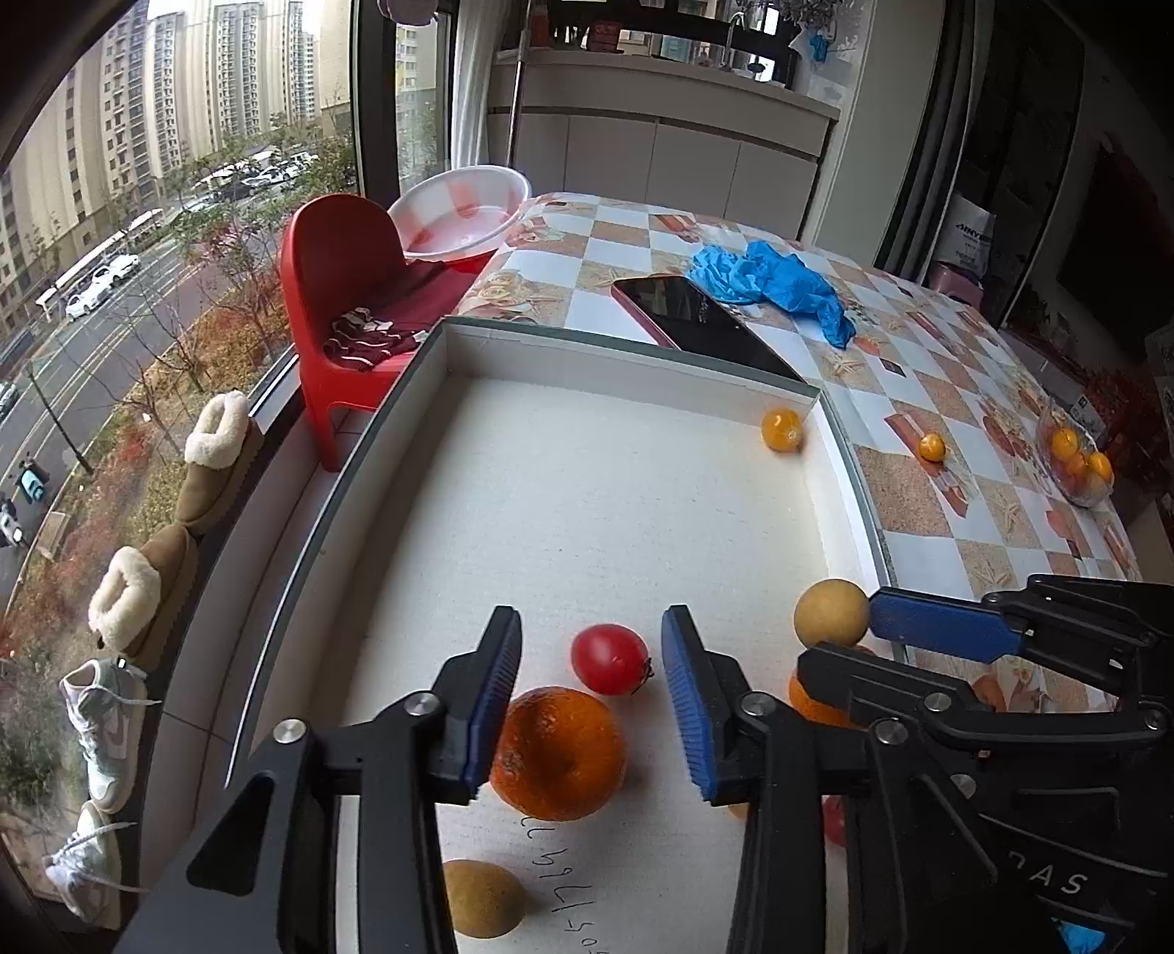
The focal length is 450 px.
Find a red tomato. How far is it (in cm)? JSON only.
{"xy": [609, 657], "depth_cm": 13.0}
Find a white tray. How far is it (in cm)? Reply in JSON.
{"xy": [572, 478], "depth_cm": 20.1}
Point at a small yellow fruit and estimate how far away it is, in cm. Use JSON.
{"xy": [833, 607], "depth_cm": 13.1}
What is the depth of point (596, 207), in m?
0.478
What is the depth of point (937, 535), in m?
0.211
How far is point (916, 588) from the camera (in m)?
0.188
